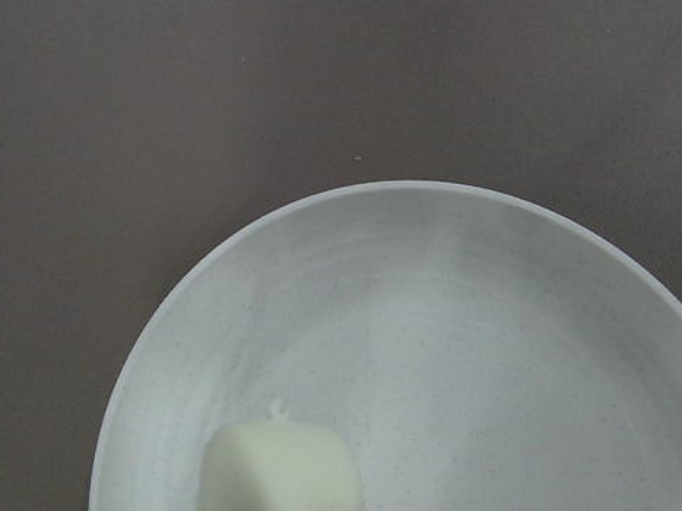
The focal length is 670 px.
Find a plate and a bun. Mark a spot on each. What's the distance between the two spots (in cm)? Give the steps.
Plate: pixel (478, 329), depth ≈ 22.5 cm
Bun: pixel (281, 488), depth ≈ 21.5 cm
Offset in the image plane ≈ 8.2 cm
Depth offset = 22.5 − 21.5 = 1.0 cm
Distance = √(offset in the image plane² + depth offset²) = √(8.2² + 1.0²) = 8.3 cm
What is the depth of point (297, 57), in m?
0.276
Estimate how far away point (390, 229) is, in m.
0.231
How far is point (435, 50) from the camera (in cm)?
26.1
